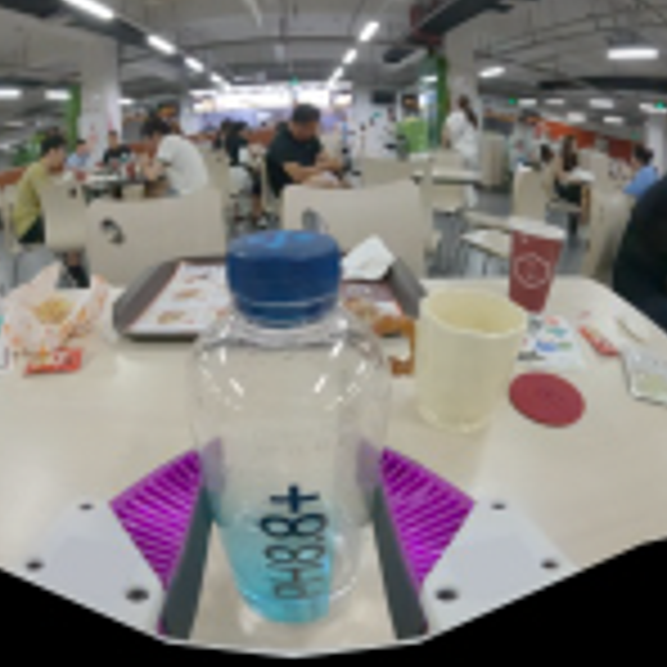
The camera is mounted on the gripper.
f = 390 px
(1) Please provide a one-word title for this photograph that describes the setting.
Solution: Cafeteria
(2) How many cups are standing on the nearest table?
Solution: There are two cups standing on the nearest table.
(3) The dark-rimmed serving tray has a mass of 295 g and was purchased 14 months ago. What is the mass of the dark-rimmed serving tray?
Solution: The dark-rimmed serving tray has a mass of 295 g.
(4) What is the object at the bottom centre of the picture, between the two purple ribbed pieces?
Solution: A clear bottle
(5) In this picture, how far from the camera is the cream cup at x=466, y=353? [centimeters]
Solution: About 28 cm from the camera.
